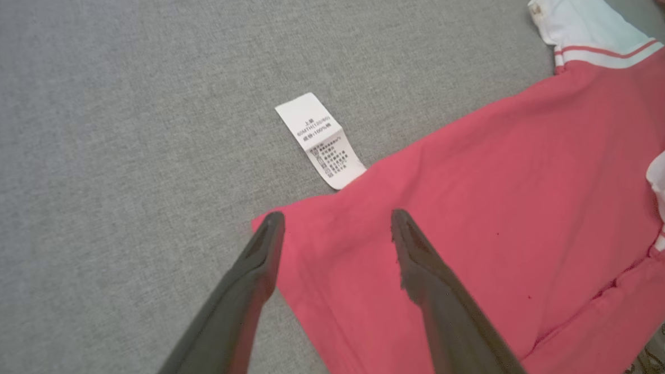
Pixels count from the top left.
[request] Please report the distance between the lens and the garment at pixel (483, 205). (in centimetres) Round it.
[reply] 17 centimetres
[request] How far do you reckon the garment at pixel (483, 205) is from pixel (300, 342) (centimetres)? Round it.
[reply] 14 centimetres
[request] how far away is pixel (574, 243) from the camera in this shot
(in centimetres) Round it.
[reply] 19 centimetres
